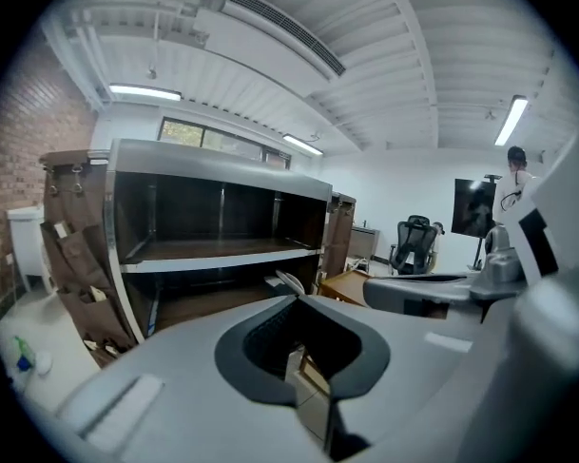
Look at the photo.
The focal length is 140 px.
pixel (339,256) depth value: 0.82 m
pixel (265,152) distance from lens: 3.58 m
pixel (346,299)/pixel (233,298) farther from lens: pixel (233,298)
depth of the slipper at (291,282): 0.76 m
